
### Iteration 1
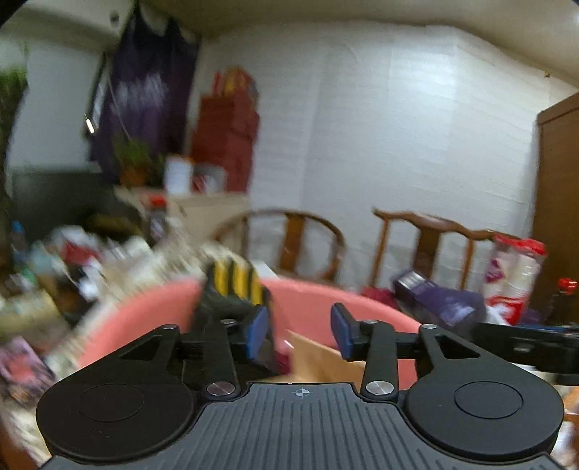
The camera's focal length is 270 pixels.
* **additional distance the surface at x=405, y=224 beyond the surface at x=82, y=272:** 3.1 feet.
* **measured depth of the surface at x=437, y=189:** 4.3 feet.
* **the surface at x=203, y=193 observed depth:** 4.1 feet.

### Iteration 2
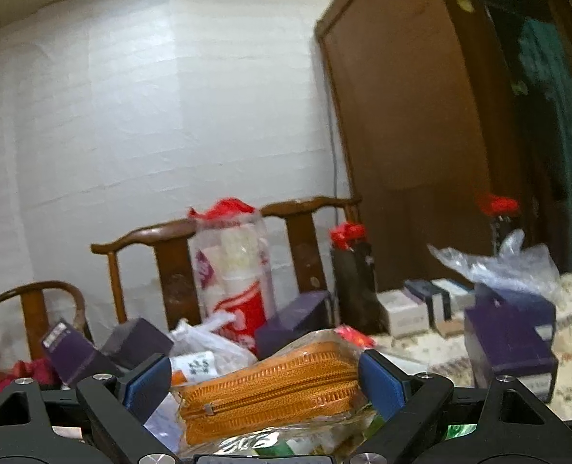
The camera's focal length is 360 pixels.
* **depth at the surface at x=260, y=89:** 4.8 feet.
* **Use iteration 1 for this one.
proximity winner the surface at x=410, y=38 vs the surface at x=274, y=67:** The surface at x=410, y=38.
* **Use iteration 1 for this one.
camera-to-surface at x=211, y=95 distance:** 4.2 feet.
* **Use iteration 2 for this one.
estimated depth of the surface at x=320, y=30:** 4.8 feet.
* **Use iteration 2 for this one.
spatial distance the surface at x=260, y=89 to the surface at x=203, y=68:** 0.8 feet.
